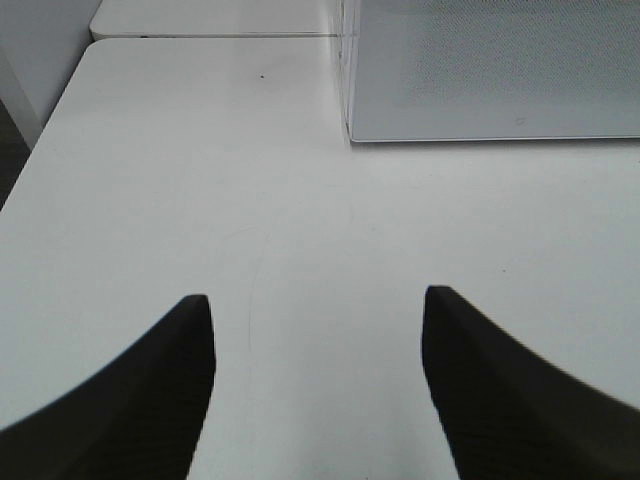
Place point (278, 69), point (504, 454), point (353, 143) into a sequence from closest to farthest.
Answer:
point (504, 454) < point (353, 143) < point (278, 69)

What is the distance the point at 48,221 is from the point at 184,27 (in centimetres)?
38.2

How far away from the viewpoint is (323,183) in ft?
1.629

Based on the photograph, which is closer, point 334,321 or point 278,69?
point 334,321

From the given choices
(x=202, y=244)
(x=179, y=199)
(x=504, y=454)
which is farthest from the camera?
(x=179, y=199)

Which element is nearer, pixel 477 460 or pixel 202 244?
pixel 477 460

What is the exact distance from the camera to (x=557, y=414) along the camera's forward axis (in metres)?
0.068

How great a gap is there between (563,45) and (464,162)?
136 mm

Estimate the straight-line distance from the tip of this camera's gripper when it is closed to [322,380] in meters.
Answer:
0.251

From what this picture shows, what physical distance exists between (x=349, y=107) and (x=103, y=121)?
0.931 ft

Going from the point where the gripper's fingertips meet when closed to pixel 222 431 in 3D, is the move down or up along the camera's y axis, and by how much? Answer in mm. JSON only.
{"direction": "down", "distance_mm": 111}

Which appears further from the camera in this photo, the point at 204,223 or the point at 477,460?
the point at 204,223

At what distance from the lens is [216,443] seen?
0.327 m

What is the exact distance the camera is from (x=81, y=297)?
0.403 meters

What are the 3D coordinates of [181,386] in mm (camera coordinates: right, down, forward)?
(-27, 33, 97)

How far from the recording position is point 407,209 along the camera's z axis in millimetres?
470

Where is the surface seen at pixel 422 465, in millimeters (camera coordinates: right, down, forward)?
(67, 158, 319)

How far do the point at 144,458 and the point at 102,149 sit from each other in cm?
51.2

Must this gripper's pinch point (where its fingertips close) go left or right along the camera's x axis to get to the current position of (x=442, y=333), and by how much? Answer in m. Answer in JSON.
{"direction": "right", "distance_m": 0.026}

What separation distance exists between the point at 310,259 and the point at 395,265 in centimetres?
7.4

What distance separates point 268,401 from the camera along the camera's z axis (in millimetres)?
346

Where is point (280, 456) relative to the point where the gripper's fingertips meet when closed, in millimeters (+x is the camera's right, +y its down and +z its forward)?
(-24, 122, 201)

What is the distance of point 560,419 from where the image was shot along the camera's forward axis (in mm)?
67

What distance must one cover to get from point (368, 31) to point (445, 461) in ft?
1.094

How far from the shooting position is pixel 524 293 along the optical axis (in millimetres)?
403

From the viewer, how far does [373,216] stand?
1.528ft

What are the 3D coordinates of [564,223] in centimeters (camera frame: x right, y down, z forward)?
(22.6, 0.5, 45.5)
